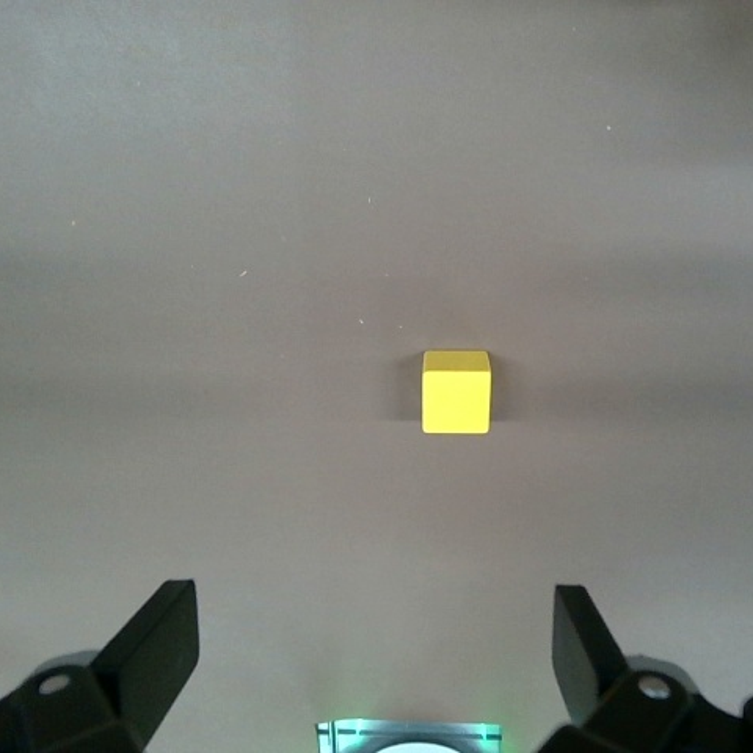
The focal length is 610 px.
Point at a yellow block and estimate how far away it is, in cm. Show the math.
Position in the image: (457, 375)
Edges: (456, 352), (456, 432)
Size in the image = 432 − 352 = 80 px
Actual size ≈ 6.2 cm
Distance from the camera = focal length × actual size / size in the image = 610 × 6.2 / 80 = 47.3 cm
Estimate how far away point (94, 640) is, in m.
0.599
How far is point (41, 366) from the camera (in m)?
0.493
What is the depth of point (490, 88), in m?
0.410
